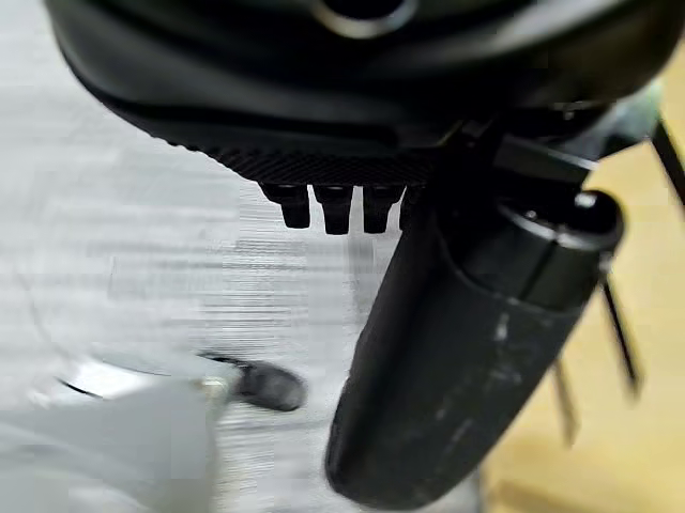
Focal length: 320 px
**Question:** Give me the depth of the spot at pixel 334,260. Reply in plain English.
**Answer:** By my estimate, the spot at pixel 334,260 is 667 mm from the camera.

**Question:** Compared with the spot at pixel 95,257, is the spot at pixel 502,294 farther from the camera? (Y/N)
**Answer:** N

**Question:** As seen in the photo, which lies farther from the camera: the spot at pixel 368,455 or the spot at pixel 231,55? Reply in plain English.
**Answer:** In terms of distance to the camera, between the spot at pixel 368,455 and the spot at pixel 231,55 the larger belongs to the spot at pixel 368,455.

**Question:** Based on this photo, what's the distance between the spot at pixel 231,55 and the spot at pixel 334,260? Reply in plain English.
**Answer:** Taking depth into account, the spot at pixel 231,55 and the spot at pixel 334,260 are 626 mm apart.

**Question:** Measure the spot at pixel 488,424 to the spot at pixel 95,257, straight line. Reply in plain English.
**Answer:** Straight-line distance, the spot at pixel 488,424 to the spot at pixel 95,257: 717 mm.

